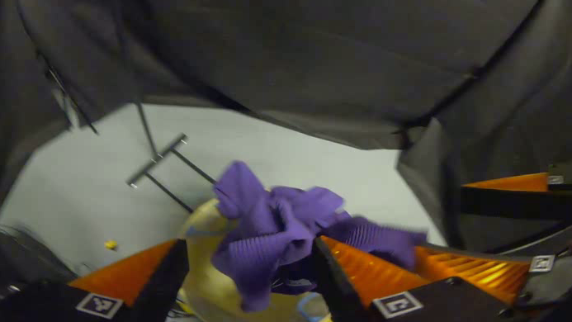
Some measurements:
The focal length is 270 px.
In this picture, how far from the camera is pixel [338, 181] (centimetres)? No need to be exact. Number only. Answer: 98
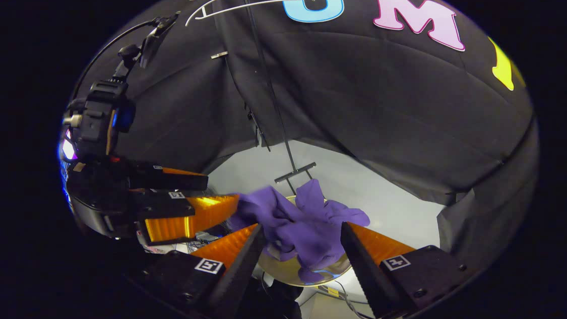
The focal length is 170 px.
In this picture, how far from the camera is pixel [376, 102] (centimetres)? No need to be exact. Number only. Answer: 56
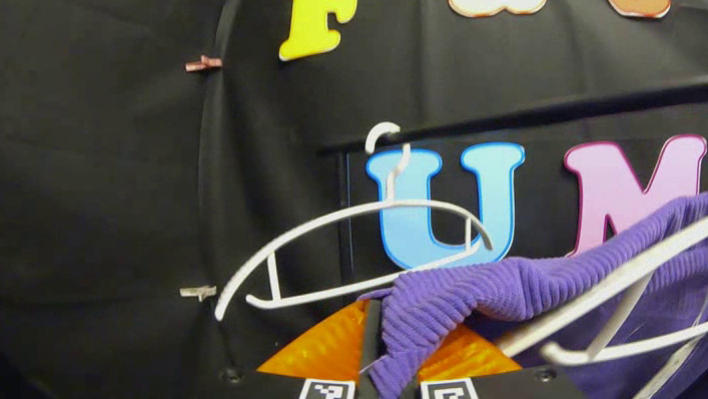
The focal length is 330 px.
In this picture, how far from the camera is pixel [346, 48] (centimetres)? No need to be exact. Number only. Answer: 70
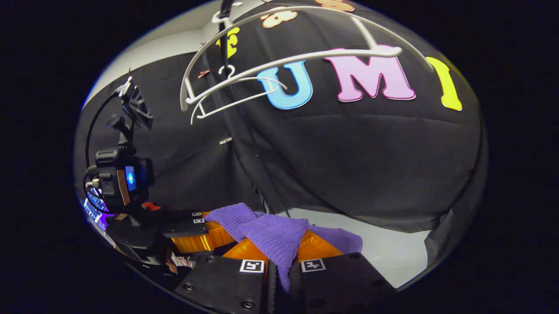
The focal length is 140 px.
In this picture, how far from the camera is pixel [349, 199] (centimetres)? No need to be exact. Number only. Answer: 77
